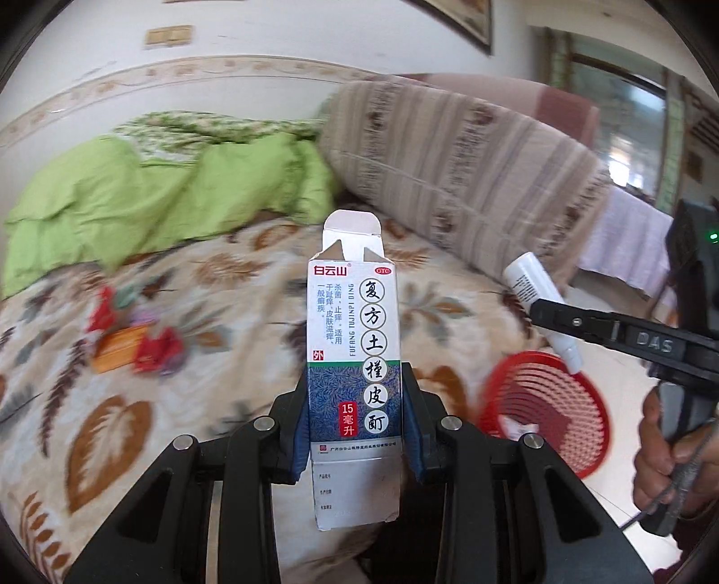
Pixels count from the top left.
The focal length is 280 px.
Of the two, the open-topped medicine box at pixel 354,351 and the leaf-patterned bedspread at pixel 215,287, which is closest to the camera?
The open-topped medicine box.
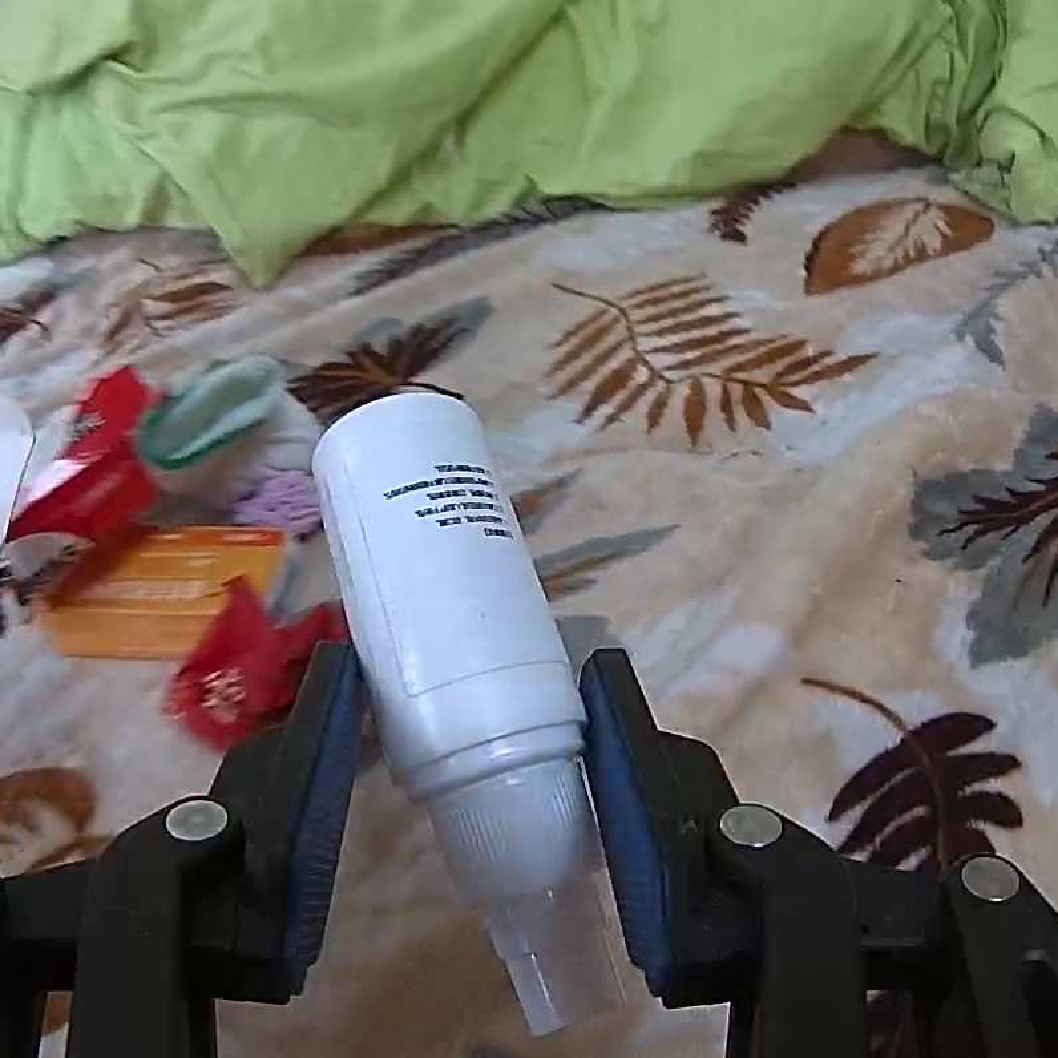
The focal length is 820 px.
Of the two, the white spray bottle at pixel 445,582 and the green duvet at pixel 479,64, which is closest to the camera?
The white spray bottle.
